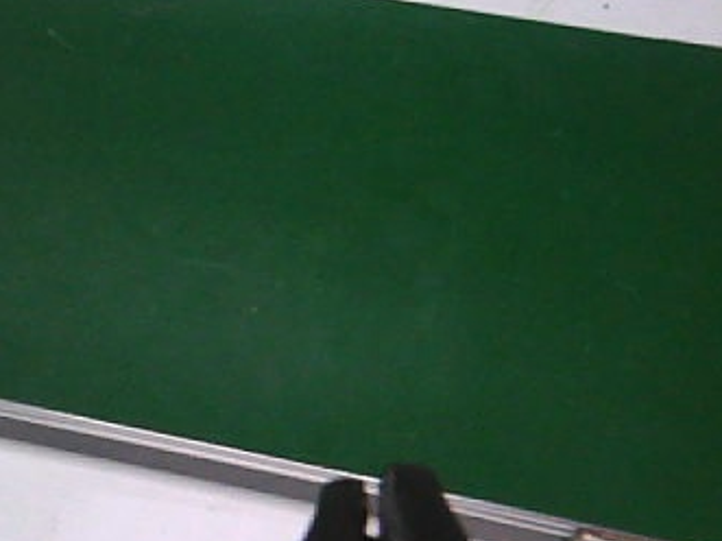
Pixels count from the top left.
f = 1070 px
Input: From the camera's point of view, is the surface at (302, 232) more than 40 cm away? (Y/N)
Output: N.
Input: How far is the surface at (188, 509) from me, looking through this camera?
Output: Depth: 35.4 cm.
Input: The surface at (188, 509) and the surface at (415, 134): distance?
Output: About 14.3 cm, straight-line.
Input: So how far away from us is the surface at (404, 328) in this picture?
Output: 29.9 cm, roughly.
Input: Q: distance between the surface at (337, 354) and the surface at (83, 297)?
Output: About 7.5 cm, straight-line.
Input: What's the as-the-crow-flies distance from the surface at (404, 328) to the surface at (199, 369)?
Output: Around 5.8 cm.
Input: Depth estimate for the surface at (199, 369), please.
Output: Its depth is about 29.8 cm.
